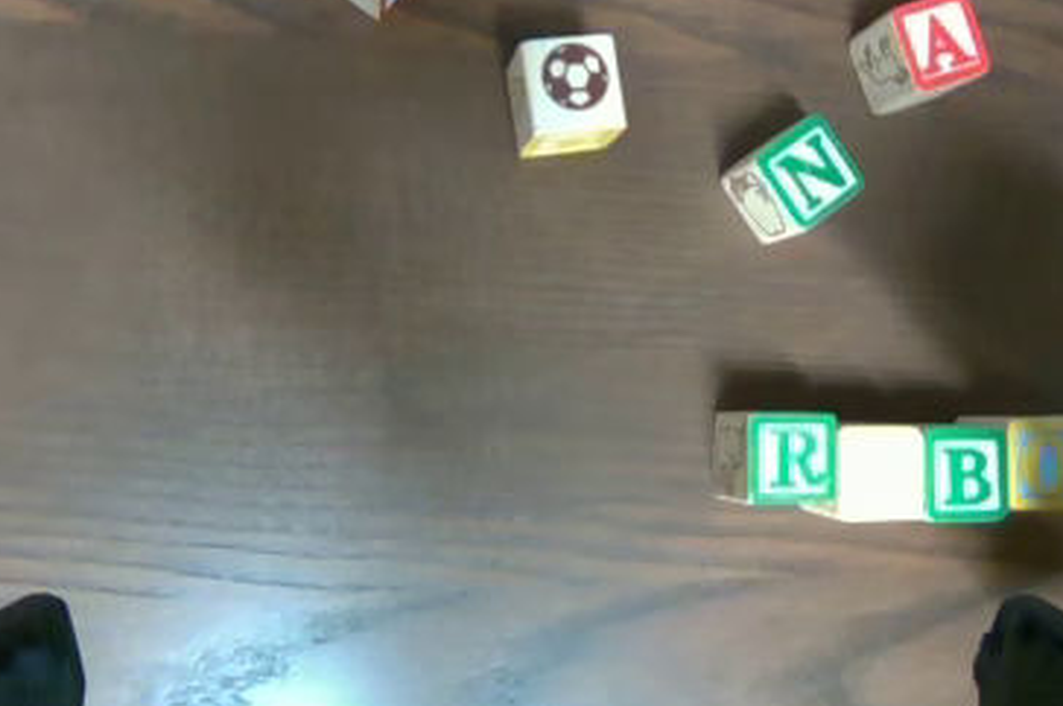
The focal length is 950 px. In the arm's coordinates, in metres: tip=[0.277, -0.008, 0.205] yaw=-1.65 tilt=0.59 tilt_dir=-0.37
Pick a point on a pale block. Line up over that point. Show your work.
Pale block: at (883, 471)
Going straight down, the gripper lands at: (392, 492)
Offset right in the image ≈ 0.153 m
Offset up in the image ≈ 0.008 m
Image right, in the arm's axes = (cos(yaw), sin(yaw)) = (cos(-1.65), sin(-1.65)) = (-0.079, -0.997)
Image up, in the arm's axes = (-sin(yaw), cos(yaw)) = (0.997, -0.079)
Move = offset right × image right + offset up × image up = 0.153 × (-0.079, -0.997) + 0.008 × (0.997, -0.079) = (-0.004, -0.153) m
Target = tip + move = (0.277, -0.008) + (-0.004, -0.153) = (0.273, -0.161) m
Length of the move = √((-0.004)² + (-0.153)²) = 0.153 m
Lined up to begin with (within 0.02 m)? 0.153 ≥ 0.02, so no
